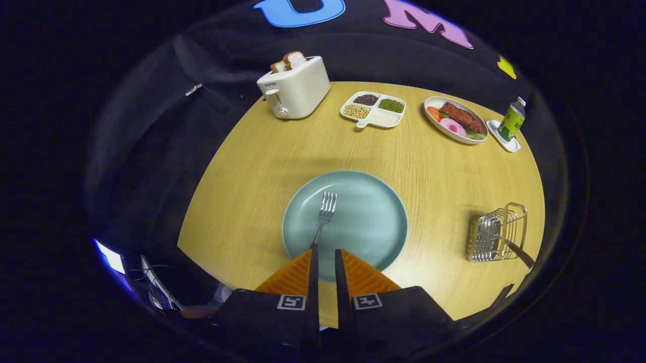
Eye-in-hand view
deeper of the spot at pixel x=218, y=156 and the spot at pixel x=424, y=225: The spot at pixel x=218, y=156.
range the spot at pixel x=468, y=207 to the spot at pixel x=314, y=281: 31 cm.
far object the spot at pixel x=468, y=207 vs the spot at pixel x=314, y=281: The spot at pixel x=468, y=207.
the spot at pixel x=424, y=199 depth value: 26 cm.
the spot at pixel x=204, y=209 → the spot at pixel x=218, y=156 length: 22 cm.
